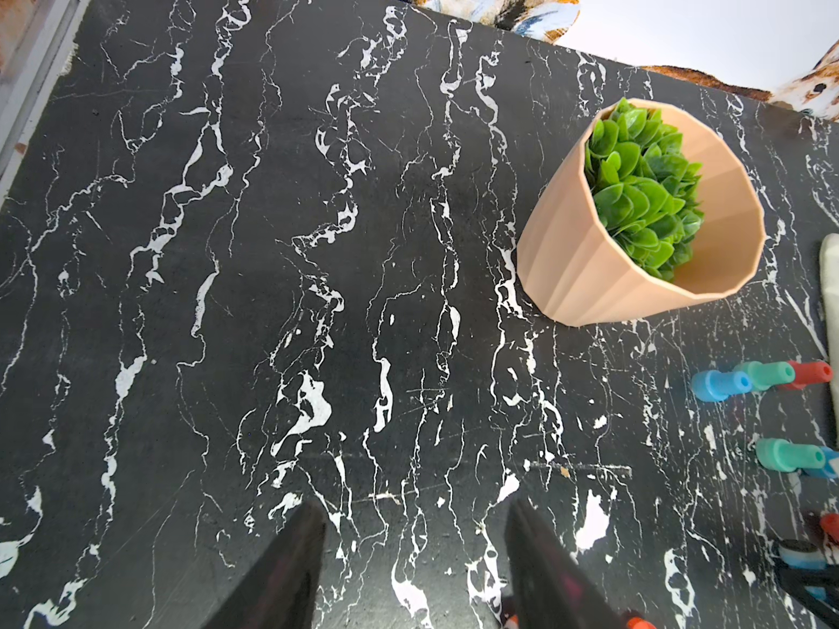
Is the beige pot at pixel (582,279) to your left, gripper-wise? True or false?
false
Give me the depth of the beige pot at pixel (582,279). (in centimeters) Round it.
24 centimeters
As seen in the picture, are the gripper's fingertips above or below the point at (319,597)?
above
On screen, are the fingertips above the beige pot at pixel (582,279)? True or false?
false
